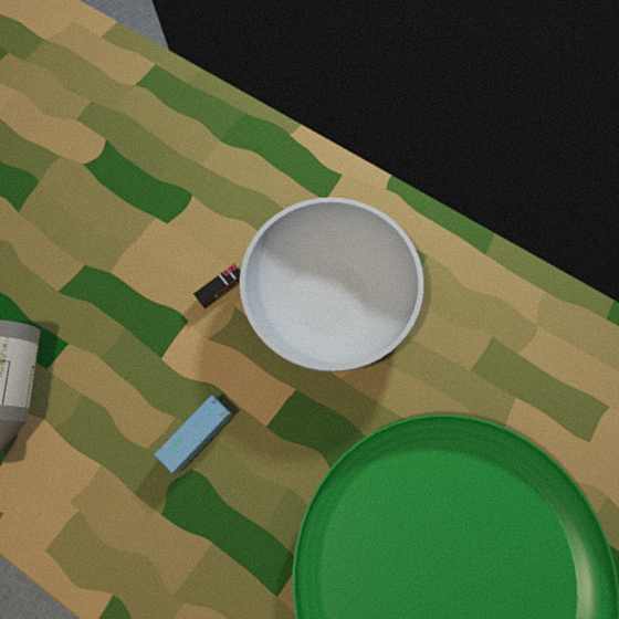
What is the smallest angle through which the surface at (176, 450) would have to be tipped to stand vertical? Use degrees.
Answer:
90
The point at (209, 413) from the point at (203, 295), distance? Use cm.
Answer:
11.5
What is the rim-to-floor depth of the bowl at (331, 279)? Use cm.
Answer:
5.3
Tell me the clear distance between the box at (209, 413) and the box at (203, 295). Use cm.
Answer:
9.0
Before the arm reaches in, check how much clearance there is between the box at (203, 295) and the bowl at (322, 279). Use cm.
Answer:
1.5
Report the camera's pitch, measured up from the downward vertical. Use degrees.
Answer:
17
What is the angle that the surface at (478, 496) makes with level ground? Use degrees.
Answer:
0
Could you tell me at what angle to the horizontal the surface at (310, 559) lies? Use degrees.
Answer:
28
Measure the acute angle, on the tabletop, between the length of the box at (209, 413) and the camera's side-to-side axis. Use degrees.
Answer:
47
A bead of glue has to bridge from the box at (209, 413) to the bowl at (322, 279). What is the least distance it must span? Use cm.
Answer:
6.8
